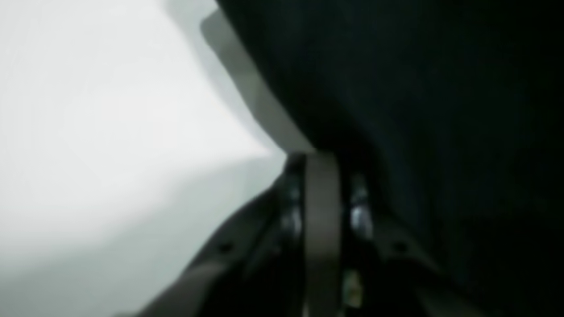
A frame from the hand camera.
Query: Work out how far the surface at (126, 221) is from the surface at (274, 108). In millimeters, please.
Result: 55 millimeters
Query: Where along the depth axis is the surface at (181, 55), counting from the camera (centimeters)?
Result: About 13.7 centimeters from the camera.
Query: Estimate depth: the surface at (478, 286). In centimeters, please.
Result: I'd say 12.7 centimeters.
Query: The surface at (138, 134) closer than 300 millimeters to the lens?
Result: Yes.
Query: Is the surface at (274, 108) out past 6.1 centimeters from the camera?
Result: Yes.
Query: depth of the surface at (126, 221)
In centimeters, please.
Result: Roughly 13.1 centimeters.
